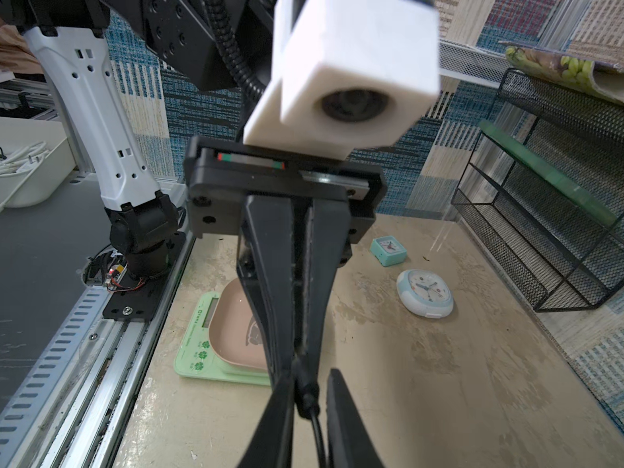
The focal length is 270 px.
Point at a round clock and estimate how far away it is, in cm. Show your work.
Pixel: (423, 291)
Endpoints: (398, 293), (451, 293)
Size in the image = 451 - 398 = 53 px
True size ≈ 10.6 cm
Depth = focal length × true size / size in the image = 270 × 10.6 / 53 = 54.0 cm
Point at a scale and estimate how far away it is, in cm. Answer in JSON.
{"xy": [197, 362], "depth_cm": 37.2}
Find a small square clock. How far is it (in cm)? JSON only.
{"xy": [389, 251], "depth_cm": 60.6}
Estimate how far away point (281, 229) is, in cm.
12.1
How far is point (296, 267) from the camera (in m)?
0.128
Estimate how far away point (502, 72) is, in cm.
57.0
